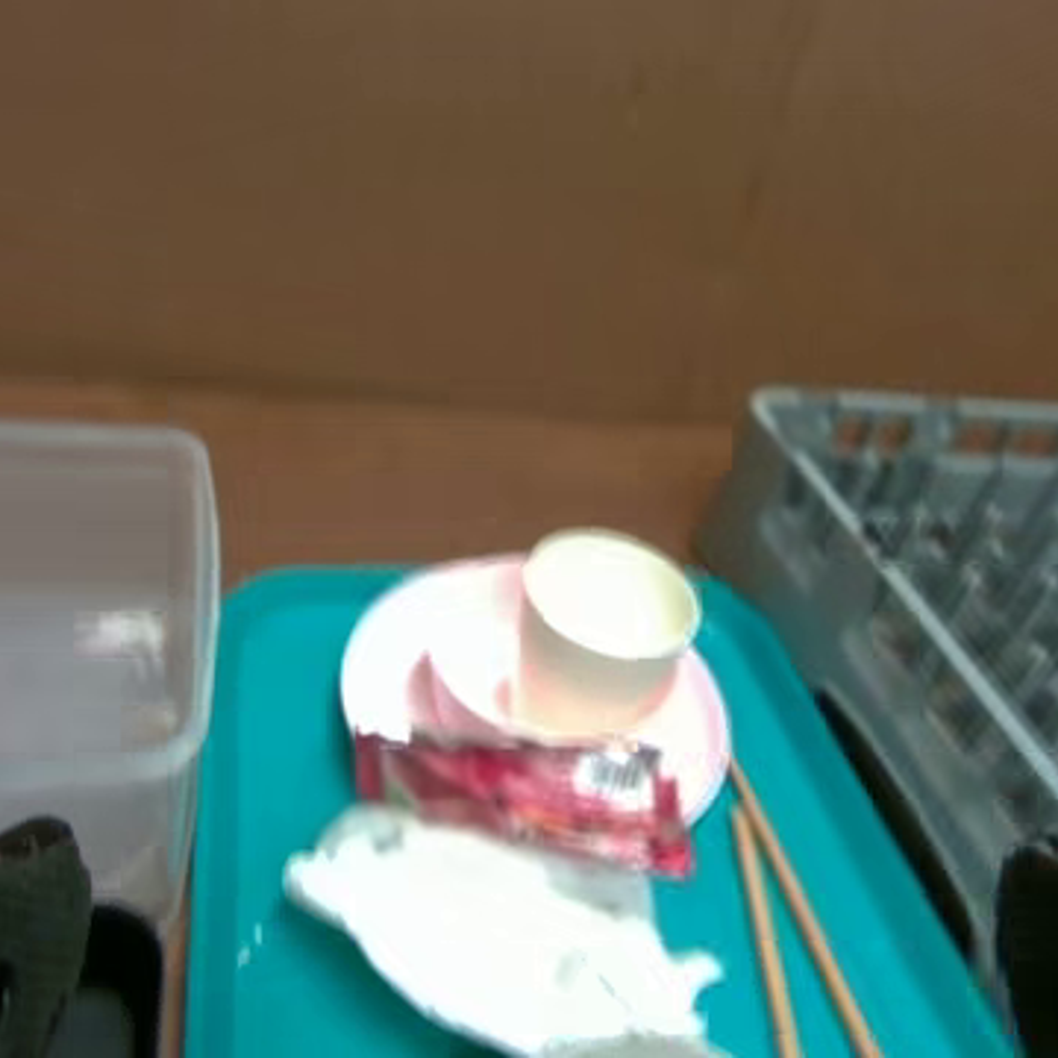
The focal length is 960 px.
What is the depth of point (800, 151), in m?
0.623
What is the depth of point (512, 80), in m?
0.554
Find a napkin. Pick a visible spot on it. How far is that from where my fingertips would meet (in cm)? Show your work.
Where the fingertips would meet: at (538, 870), depth ≈ 9.5 cm
Napkin: at (489, 927), depth ≈ 34.3 cm
Forward = object depth - fingertip depth = 34.3 - 9.5 = 24.8 cm
Right of the fingertips ≈ -2.0 cm
Down from the fingertips ≈ 10.8 cm
Distance = √(forward² + right² + down²) = √(24.8² + (-2.0)² + 10.8²) = 27.1 cm
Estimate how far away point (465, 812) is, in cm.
36.7
